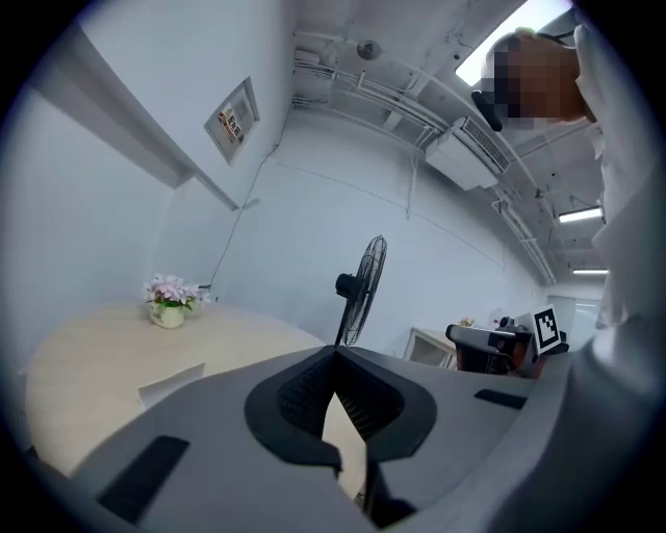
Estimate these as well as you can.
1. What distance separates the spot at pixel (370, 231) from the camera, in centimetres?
about 172.7 cm
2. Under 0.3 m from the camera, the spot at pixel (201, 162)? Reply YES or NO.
NO
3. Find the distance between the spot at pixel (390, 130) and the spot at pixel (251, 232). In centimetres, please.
about 224.2 cm
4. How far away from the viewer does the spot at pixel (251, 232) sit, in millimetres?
about 1513 mm
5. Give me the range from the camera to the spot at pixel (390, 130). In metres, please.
about 1.684 m
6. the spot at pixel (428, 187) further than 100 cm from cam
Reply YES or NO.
YES
